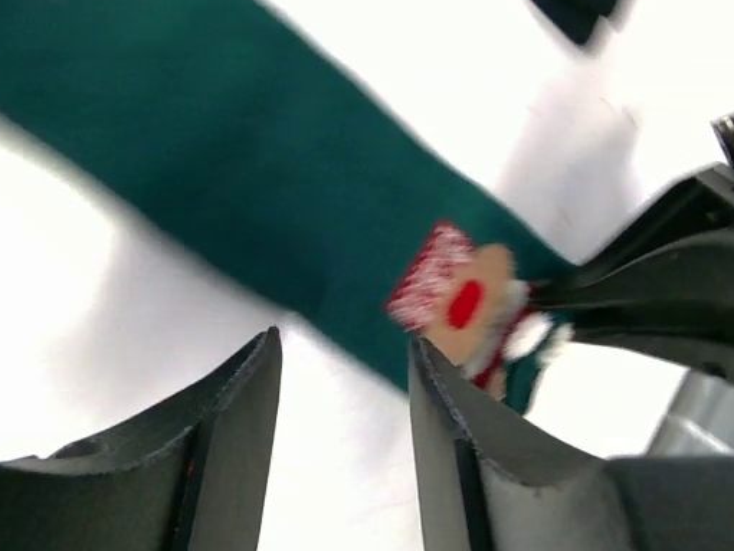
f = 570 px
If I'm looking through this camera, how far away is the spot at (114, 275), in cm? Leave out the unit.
18.2
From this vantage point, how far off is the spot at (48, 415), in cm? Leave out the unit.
17.8
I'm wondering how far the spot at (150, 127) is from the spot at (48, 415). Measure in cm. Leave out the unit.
9.7
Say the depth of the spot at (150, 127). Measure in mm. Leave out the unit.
177
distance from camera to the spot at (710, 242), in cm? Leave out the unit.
13.9
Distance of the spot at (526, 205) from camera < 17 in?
yes
